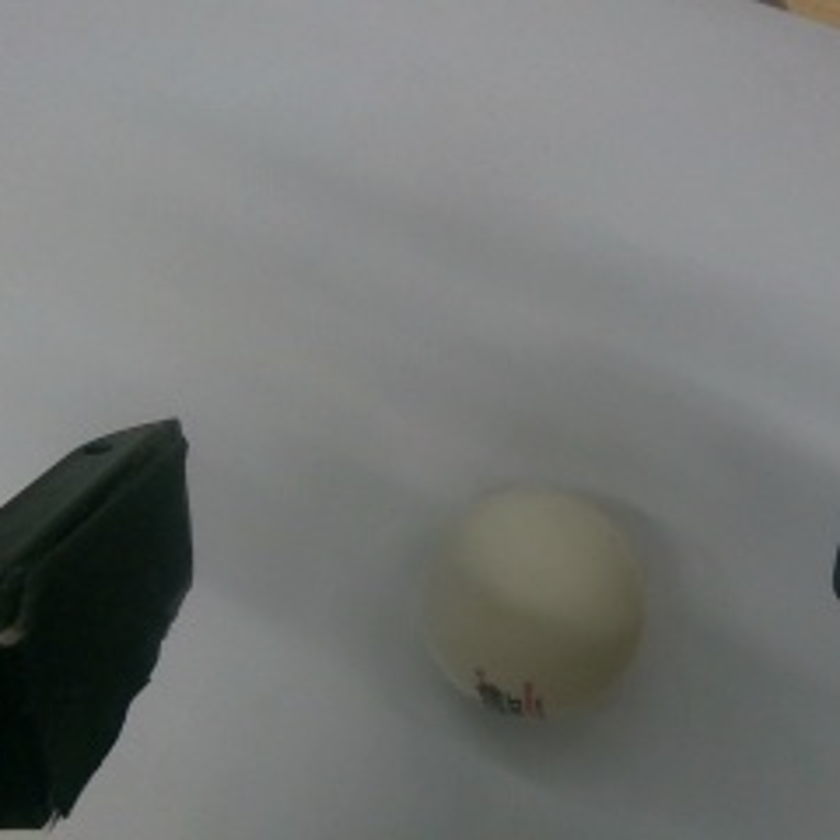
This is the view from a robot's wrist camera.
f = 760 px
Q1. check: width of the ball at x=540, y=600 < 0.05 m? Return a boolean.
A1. True

